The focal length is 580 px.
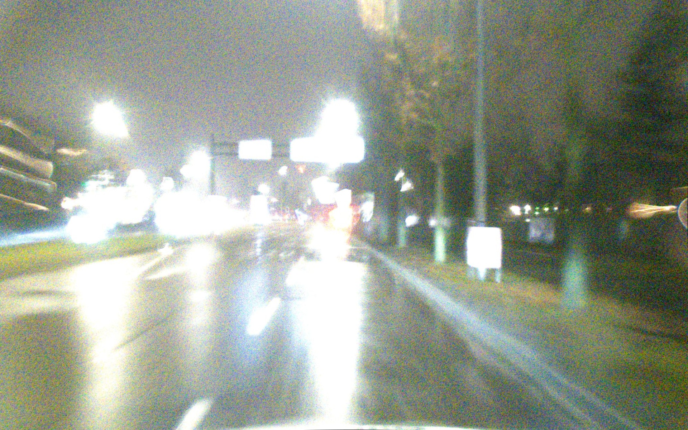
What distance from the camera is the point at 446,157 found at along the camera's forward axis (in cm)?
1823

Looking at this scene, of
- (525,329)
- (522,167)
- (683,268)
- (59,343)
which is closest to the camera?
(59,343)

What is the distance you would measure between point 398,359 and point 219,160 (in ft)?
123

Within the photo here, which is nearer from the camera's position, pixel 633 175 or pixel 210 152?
pixel 633 175

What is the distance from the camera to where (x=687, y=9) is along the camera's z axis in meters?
4.00

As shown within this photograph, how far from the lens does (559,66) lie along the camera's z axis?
8416mm

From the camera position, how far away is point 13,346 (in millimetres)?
6581

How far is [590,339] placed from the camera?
6.77 metres

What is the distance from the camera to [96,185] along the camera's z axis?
58.4 metres

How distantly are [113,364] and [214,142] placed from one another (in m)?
37.5

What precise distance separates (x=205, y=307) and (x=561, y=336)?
18.4ft

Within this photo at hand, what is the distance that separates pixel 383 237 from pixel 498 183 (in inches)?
555

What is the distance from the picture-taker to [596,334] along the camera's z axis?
6.99 metres

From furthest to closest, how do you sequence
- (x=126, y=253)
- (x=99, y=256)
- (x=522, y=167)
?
(x=522, y=167) > (x=126, y=253) > (x=99, y=256)

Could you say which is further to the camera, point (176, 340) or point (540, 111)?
point (540, 111)

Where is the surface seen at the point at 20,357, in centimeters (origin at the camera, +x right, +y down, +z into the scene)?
(-355, 150, 624)

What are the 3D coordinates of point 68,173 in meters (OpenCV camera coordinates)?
(-23.33, -3.02, 47.96)

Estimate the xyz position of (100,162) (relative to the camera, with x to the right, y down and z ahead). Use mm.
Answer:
(-24851, -4622, 57682)

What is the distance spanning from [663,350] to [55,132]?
50385 millimetres

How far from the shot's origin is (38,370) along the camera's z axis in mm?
5591

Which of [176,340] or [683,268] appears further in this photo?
[683,268]

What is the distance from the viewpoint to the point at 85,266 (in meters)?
16.1

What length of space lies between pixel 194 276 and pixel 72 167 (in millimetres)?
39374
